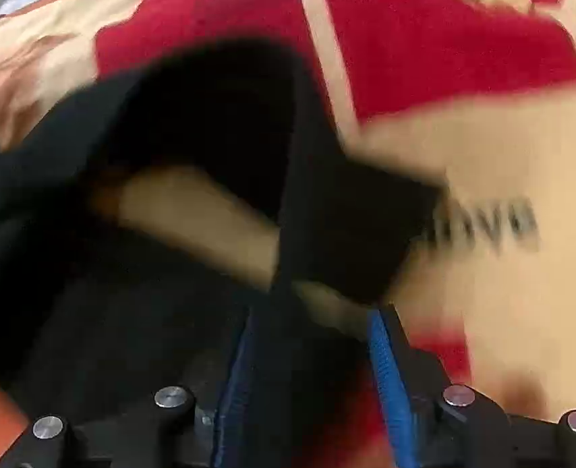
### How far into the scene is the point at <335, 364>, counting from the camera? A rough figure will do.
14 centimeters.

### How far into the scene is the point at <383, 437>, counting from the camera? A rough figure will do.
13 centimeters.

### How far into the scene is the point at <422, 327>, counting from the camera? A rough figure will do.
15 centimeters.

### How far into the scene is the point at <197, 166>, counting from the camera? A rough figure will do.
21 centimeters.

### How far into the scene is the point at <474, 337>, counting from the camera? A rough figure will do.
14 centimeters.

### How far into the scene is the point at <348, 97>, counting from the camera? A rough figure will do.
19 centimeters.

